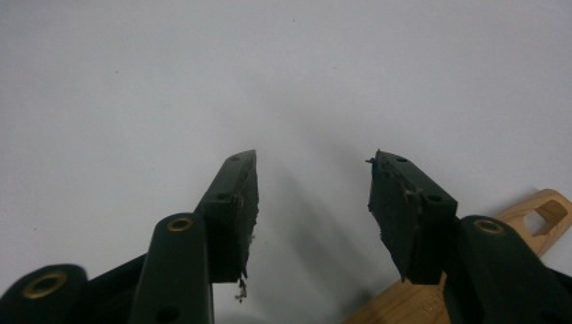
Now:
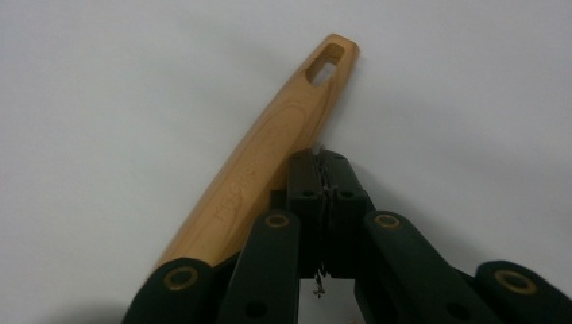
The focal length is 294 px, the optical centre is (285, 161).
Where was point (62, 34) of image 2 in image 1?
[249, 90]
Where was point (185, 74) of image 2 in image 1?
[340, 138]
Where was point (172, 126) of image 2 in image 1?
[325, 177]
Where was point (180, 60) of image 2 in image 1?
[336, 125]
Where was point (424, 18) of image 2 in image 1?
[554, 126]
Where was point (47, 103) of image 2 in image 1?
[231, 140]
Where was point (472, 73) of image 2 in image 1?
out of view
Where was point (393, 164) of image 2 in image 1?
hidden
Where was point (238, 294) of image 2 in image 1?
on the gripper
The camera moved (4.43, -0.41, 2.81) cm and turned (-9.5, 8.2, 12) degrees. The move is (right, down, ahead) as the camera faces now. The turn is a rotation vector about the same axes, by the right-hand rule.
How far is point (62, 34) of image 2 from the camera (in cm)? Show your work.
In image 1: (249, 90)
Lens distortion: small
With the camera's turn undone = (249, 90) rotated by (9.5, -8.2, -12) degrees = (181, 47)
Parallax in x = 181 − 62 = 119 px
Pixels from centre = 181 − 285 = -104 px
Depth = (focal length × move right − pixels from centre × move ahead) / parallax = (294 × 4.43 − (-104) × 2.81) / 119 = (1302.42 − (-292.24)) / 119 = 1594.66 / 119 = 13.4 cm
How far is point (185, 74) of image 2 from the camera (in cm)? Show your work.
In image 1: (340, 138)
Lens distortion: small
With the camera's turn undone = (340, 138) rotated by (9.5, -8.2, -12) degrees = (287, 82)
Parallax in x = 287 − 185 = 102 px
Pixels from centre = 287 − 285 = 2 px
Depth = (focal length × move right − pixels from centre × move ahead) / parallax = (294 × 4.43 − 2 × 2.81) / 102 = (1302.42 − 5.62) / 102 = 1296.8 / 102 = 12.7 cm
